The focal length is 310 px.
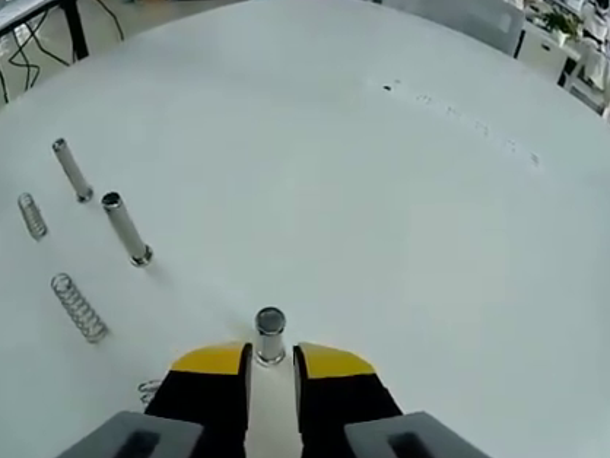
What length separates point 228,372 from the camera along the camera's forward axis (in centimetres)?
9.0

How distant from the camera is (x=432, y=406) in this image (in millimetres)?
150

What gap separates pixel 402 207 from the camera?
0.257 metres

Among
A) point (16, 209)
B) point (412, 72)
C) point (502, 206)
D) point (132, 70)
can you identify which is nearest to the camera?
point (16, 209)

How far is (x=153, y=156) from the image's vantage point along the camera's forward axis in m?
0.268

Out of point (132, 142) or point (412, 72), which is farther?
point (412, 72)

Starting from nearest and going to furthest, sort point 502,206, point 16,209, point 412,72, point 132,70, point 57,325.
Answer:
point 57,325, point 16,209, point 502,206, point 132,70, point 412,72

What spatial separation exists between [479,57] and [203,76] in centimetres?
71.3

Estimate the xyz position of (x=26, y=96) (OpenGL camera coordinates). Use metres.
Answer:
(-0.456, 0.225, -0.325)

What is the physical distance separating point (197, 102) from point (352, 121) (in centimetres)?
18.6

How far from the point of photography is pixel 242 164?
0.272m

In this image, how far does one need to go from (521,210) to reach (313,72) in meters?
0.329

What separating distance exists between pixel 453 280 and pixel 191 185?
0.222 meters

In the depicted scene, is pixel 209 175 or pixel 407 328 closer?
pixel 407 328

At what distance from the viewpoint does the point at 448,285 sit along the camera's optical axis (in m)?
0.209

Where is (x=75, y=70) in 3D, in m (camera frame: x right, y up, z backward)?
(-0.393, 0.283, -0.380)

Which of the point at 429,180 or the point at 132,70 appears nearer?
the point at 429,180

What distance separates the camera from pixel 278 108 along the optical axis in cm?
34.0

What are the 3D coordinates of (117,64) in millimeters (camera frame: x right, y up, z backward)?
(-302, 276, -393)

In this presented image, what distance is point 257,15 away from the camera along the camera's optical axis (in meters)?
0.576

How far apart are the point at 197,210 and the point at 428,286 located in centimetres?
18.1

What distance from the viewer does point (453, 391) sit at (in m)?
0.156

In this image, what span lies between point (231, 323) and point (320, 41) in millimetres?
516
